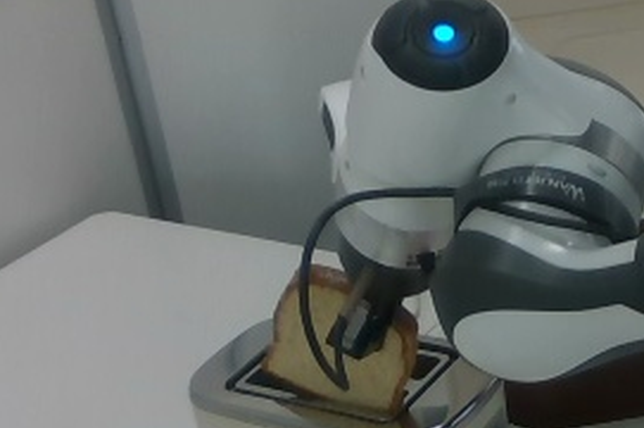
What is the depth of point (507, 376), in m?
0.786
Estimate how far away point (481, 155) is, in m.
0.800
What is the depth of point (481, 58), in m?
0.747
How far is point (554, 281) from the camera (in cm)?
73.3
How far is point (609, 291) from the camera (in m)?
0.719
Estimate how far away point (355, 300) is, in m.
0.962
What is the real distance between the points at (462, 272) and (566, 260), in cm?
5.6
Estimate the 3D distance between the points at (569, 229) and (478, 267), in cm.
5.2
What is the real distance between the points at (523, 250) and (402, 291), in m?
0.208
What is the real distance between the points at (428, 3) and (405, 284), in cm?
21.7
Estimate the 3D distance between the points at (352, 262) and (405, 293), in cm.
4.1
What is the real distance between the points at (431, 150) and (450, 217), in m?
0.083
